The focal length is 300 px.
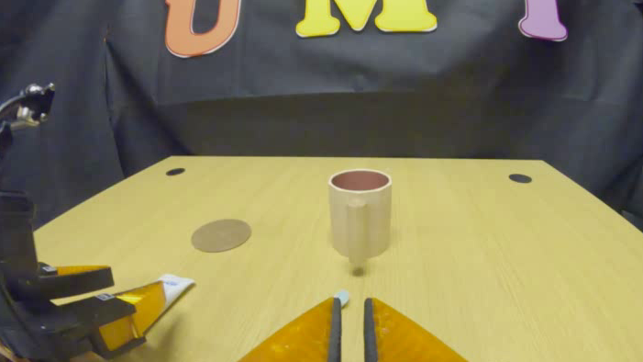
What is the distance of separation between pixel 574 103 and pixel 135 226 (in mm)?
981

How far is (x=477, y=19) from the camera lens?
0.514 metres

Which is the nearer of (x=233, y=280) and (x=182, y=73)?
(x=233, y=280)

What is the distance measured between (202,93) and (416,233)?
2.369ft

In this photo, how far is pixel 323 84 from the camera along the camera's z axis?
67.7cm

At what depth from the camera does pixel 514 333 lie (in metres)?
0.181

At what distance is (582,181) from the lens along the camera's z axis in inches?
21.51

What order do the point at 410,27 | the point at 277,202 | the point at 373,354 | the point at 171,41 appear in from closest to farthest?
the point at 373,354 → the point at 277,202 → the point at 410,27 → the point at 171,41

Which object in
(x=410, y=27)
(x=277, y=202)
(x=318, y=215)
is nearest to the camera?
(x=318, y=215)

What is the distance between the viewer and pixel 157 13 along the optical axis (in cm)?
73.3

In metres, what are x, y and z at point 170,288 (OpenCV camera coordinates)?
(-0.165, 0.128, 0.265)

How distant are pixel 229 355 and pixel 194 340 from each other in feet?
0.135

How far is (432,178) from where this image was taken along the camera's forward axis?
0.529 meters

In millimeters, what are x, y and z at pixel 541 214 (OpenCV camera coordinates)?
(330, 60, 351)

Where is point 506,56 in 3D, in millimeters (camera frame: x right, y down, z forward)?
(418, -328, 521)

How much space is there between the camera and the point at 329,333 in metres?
0.109

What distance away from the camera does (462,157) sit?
0.653 m

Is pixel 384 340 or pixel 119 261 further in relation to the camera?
pixel 119 261

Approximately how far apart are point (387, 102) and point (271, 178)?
1.068ft

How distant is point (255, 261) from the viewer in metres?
0.334

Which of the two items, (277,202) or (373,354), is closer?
(373,354)

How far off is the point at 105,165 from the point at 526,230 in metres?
1.169

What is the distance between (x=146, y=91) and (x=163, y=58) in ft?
0.438
